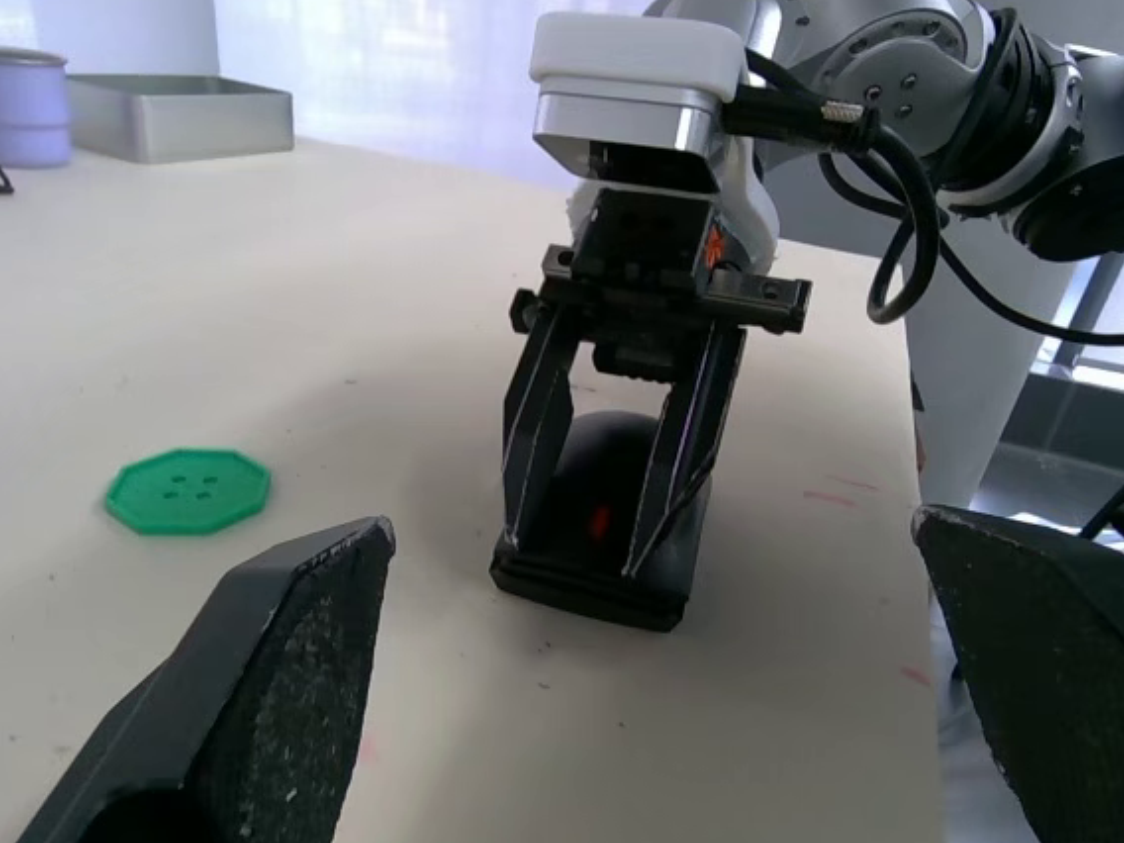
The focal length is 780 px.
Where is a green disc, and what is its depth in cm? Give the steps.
Pixel: (188, 489)
Endpoints: (107, 491), (268, 491)
Apparent size = 268 - 107 = 161 px
Actual size ~ 4.9 cm
Depth = focal length * actual size / apparent size = 780 * 4.9 / 161 = 23.7 cm
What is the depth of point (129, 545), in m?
0.23
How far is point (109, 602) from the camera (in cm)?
20.6
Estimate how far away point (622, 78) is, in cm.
17.0
